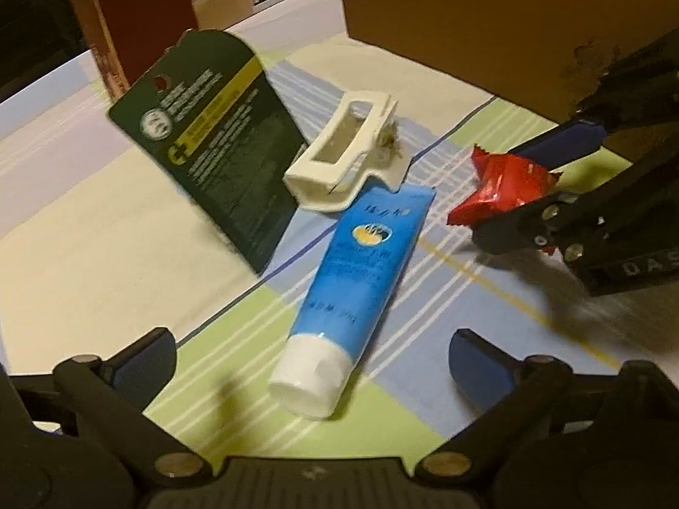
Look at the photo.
If this photo were rotated 90 degrees counterclockwise, would the red packet at (512, 182) be below or above the cream plastic clip?
above
Scrolling through this picture from its lower end, which of the blue tube or the dark green card at (205, 110) do you come across first?
the blue tube
Does a band rising from the image's bottom edge touch the dark green card at (205, 110) before it touches the blue tube?
no
Viewed from the camera, which direction does the cream plastic clip move if it trades places with the dark green card at (205, 110): right or left?
left
Tallying items from right to left across the image, does the dark green card at (205, 110) get tallied before the blue tube?
no
If I want to set a napkin beside the blue tube on the side away from the red packet at (512, 182), which side of the blue tube is that in the image, left or right?
left
